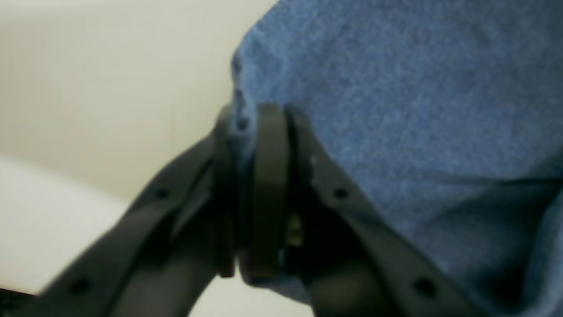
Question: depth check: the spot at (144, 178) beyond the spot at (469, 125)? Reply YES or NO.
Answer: YES

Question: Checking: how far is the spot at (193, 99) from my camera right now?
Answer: 21.1 cm

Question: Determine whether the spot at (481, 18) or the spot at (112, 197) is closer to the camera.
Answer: The spot at (481, 18)

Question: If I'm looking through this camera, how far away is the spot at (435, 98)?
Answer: 18.6 cm

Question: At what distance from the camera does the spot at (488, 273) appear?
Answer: 19.2 cm

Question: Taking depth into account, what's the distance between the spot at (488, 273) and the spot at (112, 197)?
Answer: 19.4 cm

